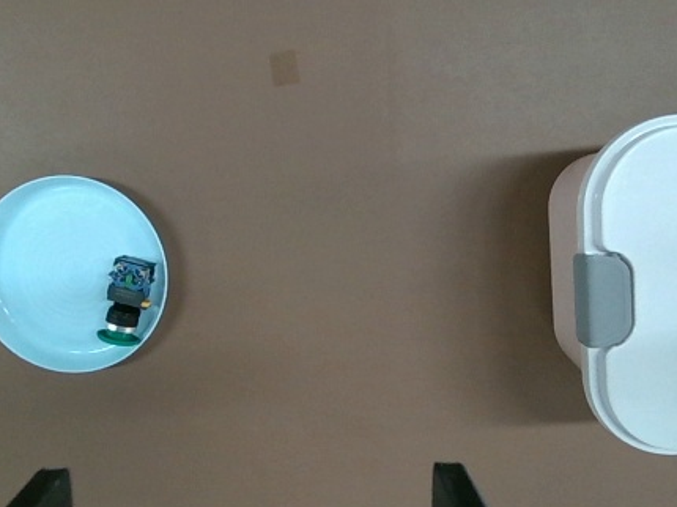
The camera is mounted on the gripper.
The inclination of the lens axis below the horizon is 82 deg.
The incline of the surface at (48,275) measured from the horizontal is 0 deg.
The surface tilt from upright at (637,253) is 89 deg.
